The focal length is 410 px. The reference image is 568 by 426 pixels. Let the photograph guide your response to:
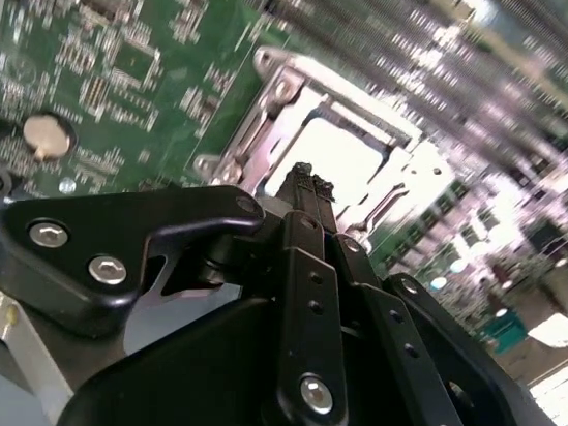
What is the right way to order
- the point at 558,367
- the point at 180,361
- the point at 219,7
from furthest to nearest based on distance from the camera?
the point at 558,367 → the point at 219,7 → the point at 180,361

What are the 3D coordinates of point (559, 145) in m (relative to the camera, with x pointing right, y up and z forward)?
(0.119, 0.029, 0.181)

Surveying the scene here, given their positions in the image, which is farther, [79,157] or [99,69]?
[79,157]

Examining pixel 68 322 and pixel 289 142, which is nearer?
pixel 68 322

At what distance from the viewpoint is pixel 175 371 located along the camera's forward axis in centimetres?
6.3

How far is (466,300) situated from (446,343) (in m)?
0.156

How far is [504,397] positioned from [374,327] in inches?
1.21

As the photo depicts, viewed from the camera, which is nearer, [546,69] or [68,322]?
[68,322]

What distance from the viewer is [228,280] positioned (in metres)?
0.110

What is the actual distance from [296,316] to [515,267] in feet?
0.637

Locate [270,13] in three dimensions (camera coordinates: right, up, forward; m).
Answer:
(-0.005, 0.076, 0.157)

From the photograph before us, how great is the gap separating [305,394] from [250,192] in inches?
5.40

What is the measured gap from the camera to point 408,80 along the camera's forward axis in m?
0.169

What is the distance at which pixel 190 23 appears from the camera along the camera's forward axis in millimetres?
159

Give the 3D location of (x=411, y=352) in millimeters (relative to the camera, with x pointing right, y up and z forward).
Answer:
(26, -29, 84)

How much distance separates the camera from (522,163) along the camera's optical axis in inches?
7.41

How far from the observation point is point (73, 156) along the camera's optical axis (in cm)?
19.0

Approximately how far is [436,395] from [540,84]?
0.151 m

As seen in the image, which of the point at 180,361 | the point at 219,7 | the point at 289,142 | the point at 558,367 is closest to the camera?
the point at 180,361

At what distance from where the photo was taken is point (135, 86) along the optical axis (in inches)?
6.79

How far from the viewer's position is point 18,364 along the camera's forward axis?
0.076m

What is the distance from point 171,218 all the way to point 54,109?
4.85 inches

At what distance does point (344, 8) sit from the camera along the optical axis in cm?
15.4
